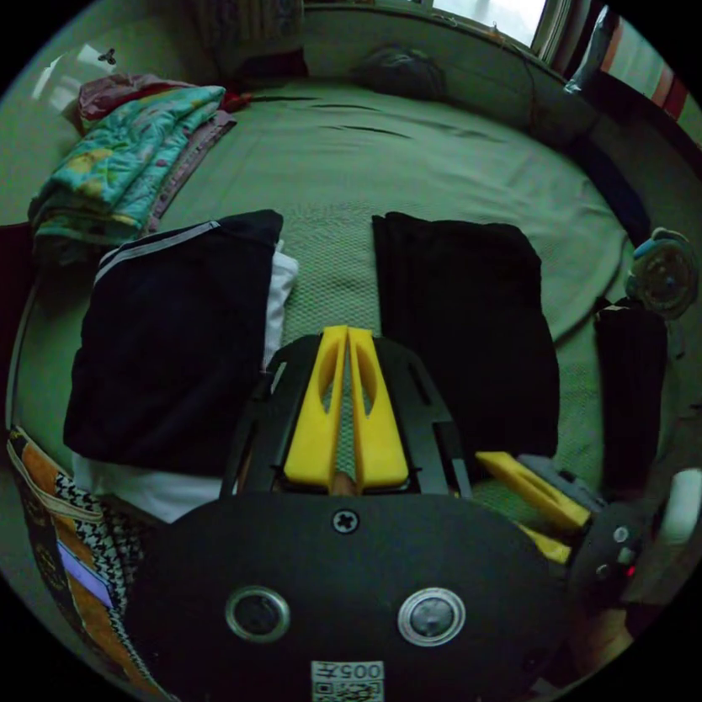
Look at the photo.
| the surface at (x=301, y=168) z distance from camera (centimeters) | 36.3 |
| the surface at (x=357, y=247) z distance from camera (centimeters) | 30.1 |
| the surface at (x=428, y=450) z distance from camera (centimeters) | 6.9 |
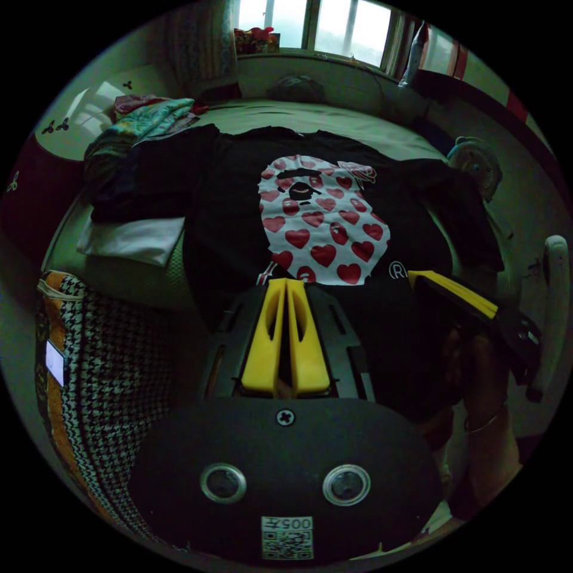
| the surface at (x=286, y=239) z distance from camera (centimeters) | 24.6 |
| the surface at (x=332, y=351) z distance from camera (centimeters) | 7.4 |
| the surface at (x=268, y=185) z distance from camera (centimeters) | 28.1 |
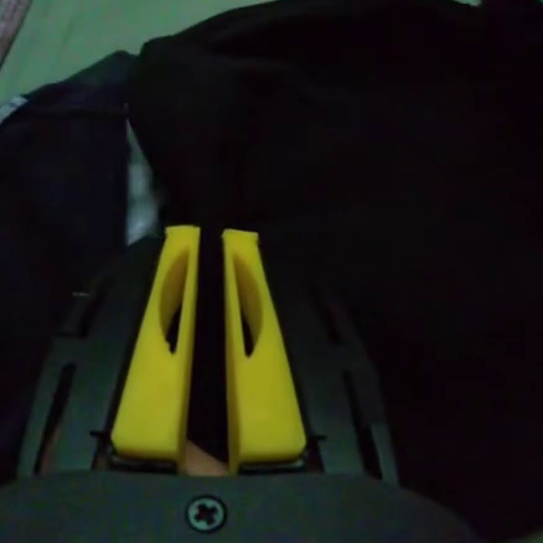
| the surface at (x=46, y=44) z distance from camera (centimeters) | 30.8 |
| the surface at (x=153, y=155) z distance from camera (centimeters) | 18.1 |
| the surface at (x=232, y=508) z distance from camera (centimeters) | 4.9 |
